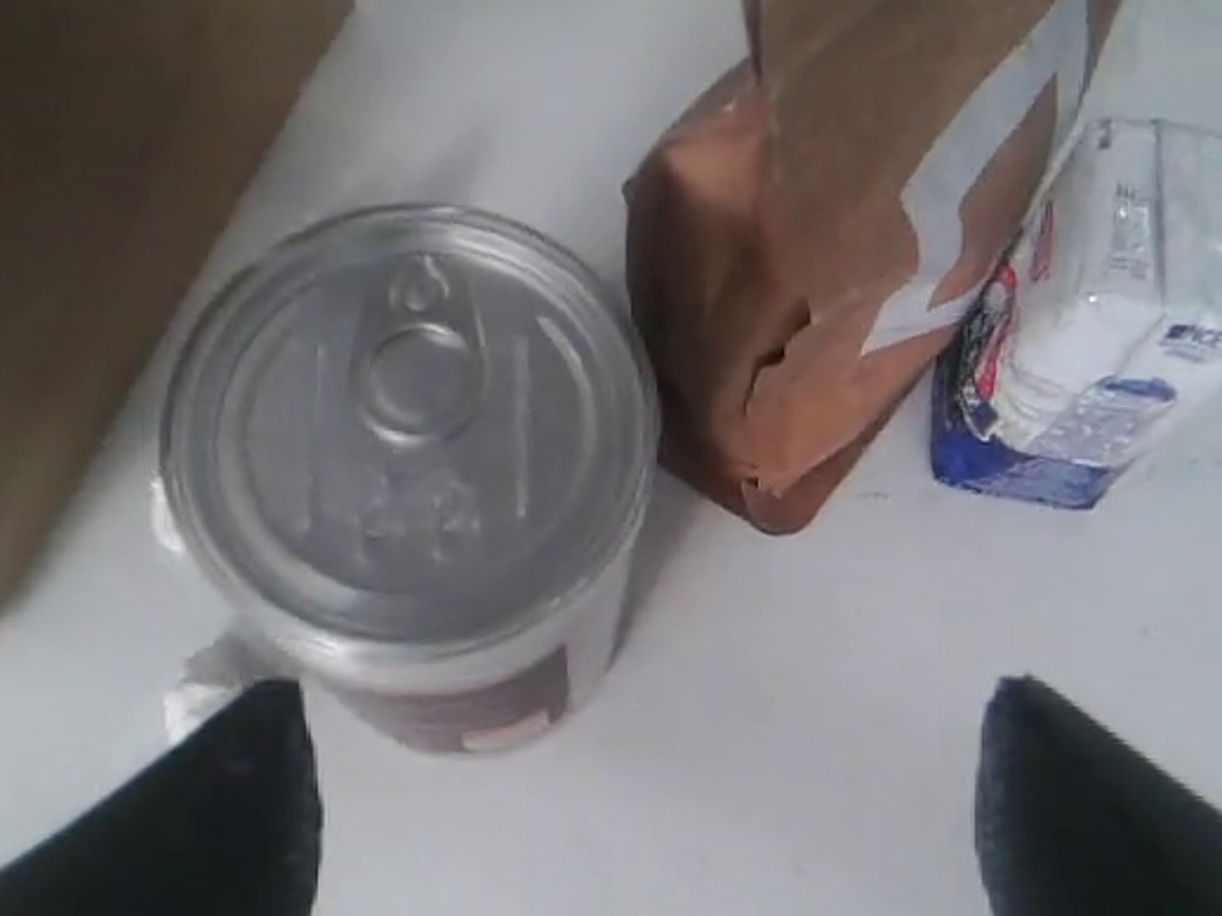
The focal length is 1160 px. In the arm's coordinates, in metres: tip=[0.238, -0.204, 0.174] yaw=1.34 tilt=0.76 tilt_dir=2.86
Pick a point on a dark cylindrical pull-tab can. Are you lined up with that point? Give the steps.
Dark cylindrical pull-tab can: pixel (408, 425)
Where the gripper would land if lowered vertically: (601, 860)
Offset right in the picture ≈ -0.035 m
Offset up in the picture ≈ 0.057 m
Picture right, in the arm's axes = (cos(yaw), sin(yaw)) = (cos(1.34), sin(1.34)) = (0.229, 0.973)
Picture up, in the arm's axes = (-sin(yaw), cos(yaw)) = (-0.973, 0.229)
Move = offset right · picture right + offset up · picture up = -0.035 · (0.229, 0.973) + 0.057 · (-0.973, 0.229) = (-0.063, -0.021) m
Target = tip + move = (0.238, -0.204) + (-0.063, -0.021) = (0.175, -0.225) m
Distance to move = √((-0.063)² + (-0.021)²) = 0.066 m
Lined up (within 0.02 m)? 0.066 ≥ 0.02, so no
